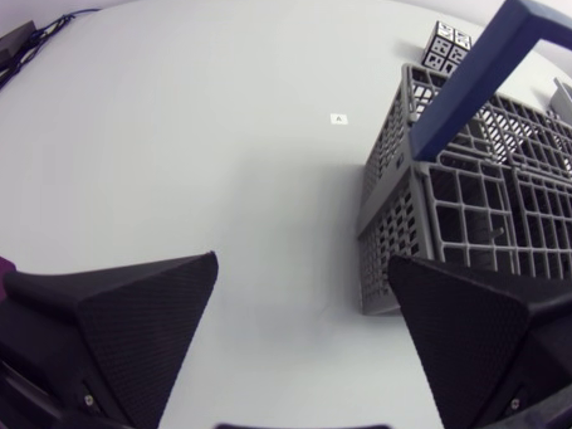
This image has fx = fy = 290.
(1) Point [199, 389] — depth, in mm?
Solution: 181 mm
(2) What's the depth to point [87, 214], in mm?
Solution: 231 mm
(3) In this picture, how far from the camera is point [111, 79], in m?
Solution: 0.307 m
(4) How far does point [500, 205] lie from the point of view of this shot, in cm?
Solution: 11.4 cm
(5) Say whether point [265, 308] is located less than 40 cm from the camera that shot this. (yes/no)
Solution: yes
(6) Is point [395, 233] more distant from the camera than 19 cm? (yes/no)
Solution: no
